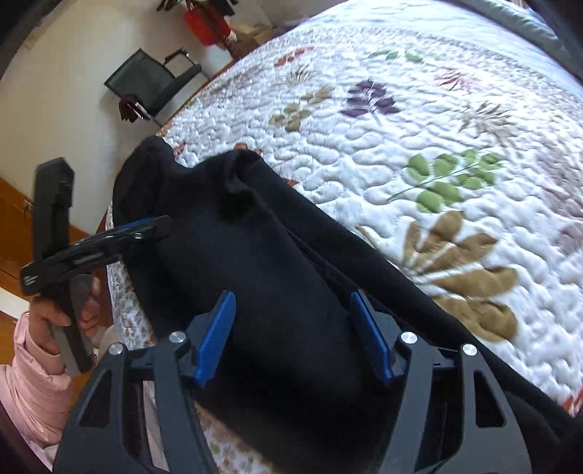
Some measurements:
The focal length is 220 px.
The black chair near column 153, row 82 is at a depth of 110.3cm.
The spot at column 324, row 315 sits 12.7cm from the camera.
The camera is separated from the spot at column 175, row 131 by 41.6cm.
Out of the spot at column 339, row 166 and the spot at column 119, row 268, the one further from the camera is the spot at column 119, row 268.
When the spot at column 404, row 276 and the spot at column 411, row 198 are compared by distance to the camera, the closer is the spot at column 404, row 276.
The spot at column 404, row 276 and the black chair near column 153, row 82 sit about 189.3cm from each other.
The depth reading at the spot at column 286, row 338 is 12.3cm.
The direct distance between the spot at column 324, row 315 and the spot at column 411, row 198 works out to 10.4cm.
